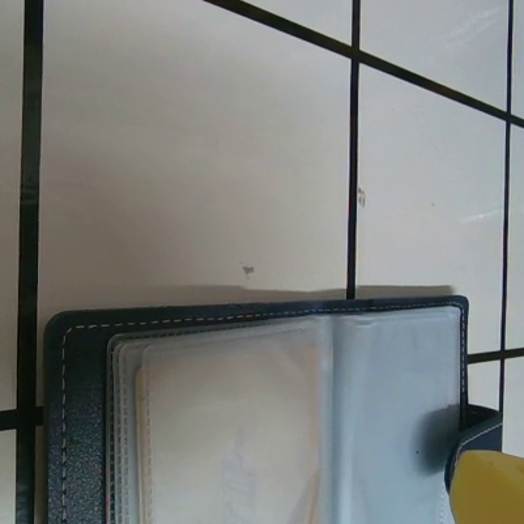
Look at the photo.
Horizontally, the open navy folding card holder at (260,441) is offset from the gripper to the right.
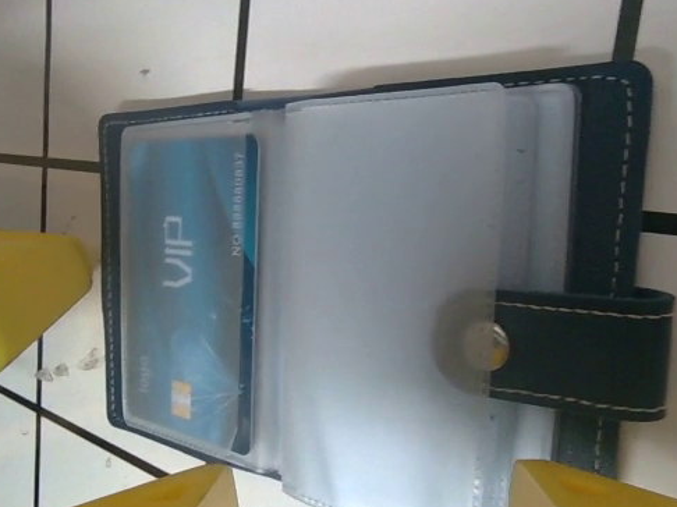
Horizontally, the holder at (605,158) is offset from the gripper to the right.
